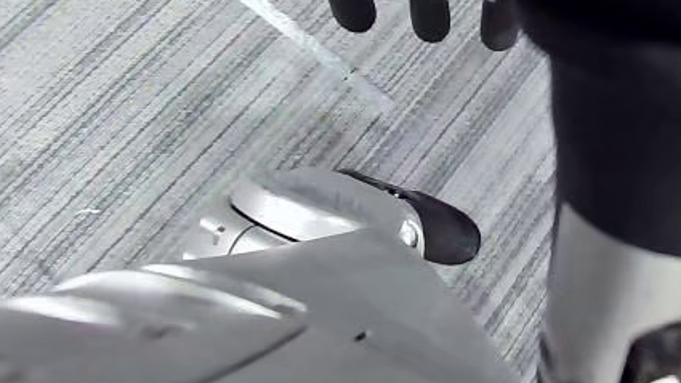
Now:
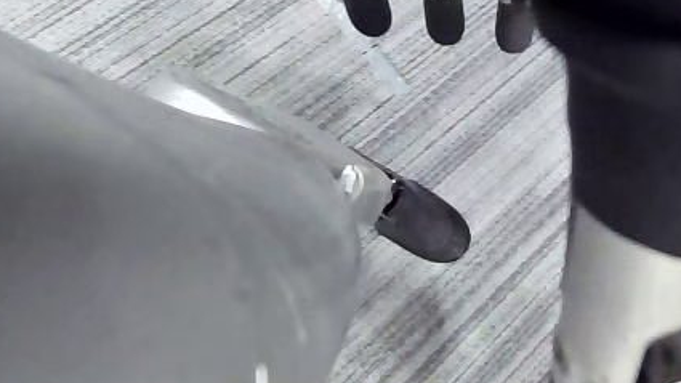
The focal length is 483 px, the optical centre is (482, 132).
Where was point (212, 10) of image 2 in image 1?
[194, 68]
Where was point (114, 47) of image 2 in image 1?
[110, 121]
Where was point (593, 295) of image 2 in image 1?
moved
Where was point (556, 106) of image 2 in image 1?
[541, 91]
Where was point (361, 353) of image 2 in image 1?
hidden
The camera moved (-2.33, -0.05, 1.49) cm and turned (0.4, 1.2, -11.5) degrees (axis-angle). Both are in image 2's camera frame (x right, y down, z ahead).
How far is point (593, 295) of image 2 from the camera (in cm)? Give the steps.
Same point in image 1: it moved, so can't triangulate
Depth ≈ 8.2 cm
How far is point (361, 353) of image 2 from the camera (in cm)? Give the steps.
Same point in image 1: hidden, so can't triangulate
Depth ≈ 51.3 cm
